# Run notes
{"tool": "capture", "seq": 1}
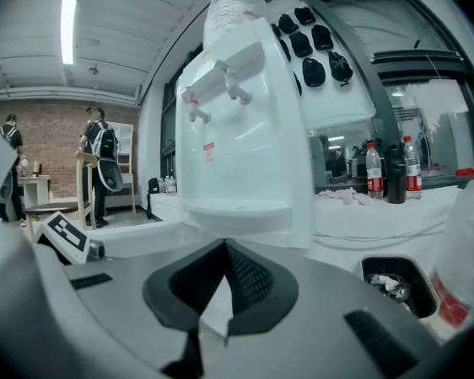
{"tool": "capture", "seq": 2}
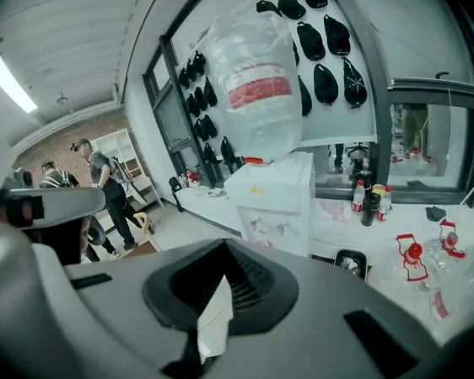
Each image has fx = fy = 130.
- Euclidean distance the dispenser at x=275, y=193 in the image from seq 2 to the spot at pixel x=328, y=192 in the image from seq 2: 73.5 centimeters
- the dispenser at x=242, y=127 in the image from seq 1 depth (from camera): 22.4 centimeters
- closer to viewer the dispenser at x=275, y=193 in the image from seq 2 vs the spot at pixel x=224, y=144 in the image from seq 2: the dispenser at x=275, y=193 in the image from seq 2
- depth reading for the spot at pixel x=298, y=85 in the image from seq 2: 33.0 centimeters
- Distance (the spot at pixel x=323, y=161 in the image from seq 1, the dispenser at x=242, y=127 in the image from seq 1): 72.2 centimeters
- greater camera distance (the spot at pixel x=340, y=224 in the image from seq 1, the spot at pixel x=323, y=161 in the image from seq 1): the spot at pixel x=323, y=161 in the image from seq 1
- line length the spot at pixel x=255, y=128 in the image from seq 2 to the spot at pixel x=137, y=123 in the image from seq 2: 264.2 centimeters
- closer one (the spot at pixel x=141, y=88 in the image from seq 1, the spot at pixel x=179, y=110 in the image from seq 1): the spot at pixel x=179, y=110 in the image from seq 1
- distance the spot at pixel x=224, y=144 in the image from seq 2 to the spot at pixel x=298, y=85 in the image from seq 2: 98.7 centimeters
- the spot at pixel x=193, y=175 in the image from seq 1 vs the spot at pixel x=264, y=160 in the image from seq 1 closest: the spot at pixel x=264, y=160 in the image from seq 1
